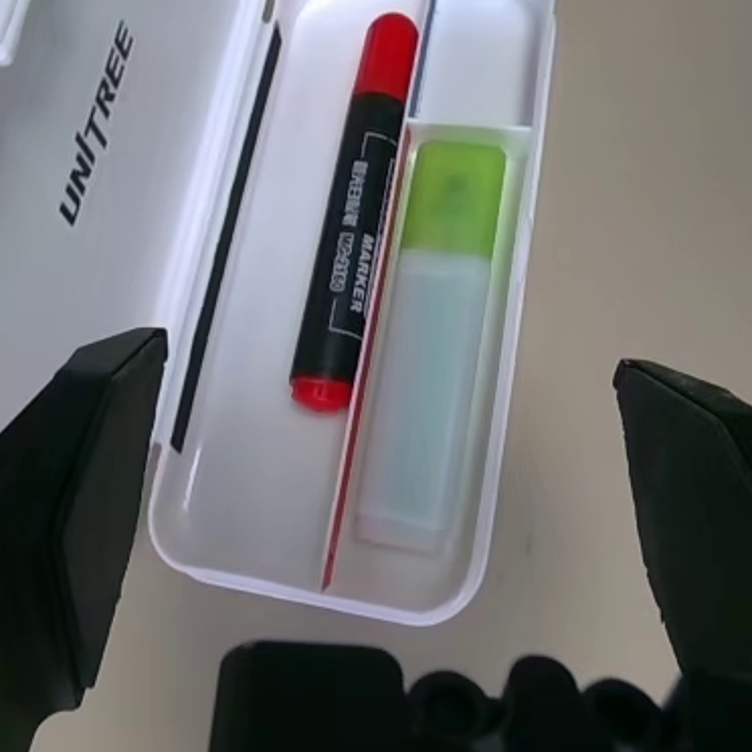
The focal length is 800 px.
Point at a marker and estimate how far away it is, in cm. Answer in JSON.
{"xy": [334, 314], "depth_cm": 21.5}
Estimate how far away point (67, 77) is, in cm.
18.3
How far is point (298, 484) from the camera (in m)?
0.214
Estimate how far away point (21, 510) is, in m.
0.081
